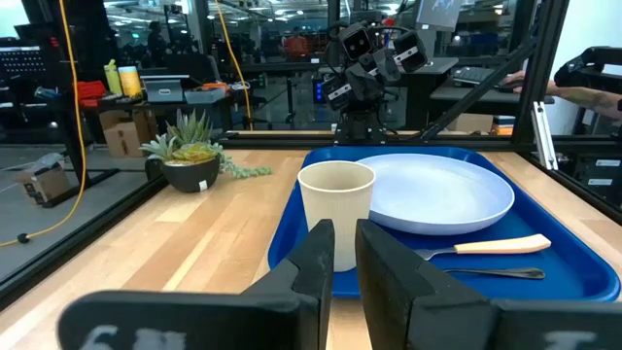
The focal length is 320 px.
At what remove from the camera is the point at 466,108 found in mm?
683

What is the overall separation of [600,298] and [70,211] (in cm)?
307.7

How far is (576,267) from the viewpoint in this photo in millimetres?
337

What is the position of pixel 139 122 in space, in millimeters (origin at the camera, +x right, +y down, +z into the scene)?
(-1885, -602, 3383)

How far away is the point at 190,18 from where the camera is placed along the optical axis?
3.39 m

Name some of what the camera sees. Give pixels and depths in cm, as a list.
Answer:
- slim dark spoon [505, 272]: 33.9 cm
- cup [335, 209]: 31.4 cm

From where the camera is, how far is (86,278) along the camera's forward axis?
356 mm

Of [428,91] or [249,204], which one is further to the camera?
[428,91]

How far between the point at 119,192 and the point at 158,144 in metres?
2.64

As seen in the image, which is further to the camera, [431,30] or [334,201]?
[431,30]

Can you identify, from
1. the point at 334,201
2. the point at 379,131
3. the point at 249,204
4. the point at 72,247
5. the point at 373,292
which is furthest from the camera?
the point at 379,131

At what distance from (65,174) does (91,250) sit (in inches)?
121.86

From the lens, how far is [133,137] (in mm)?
3388

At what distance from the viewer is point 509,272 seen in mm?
339

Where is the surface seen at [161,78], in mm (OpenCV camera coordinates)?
(-979, -647, 2017)

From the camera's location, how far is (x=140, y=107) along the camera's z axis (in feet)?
6.72

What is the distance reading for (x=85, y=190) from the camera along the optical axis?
9.267 ft

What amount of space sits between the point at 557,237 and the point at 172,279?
0.45 metres
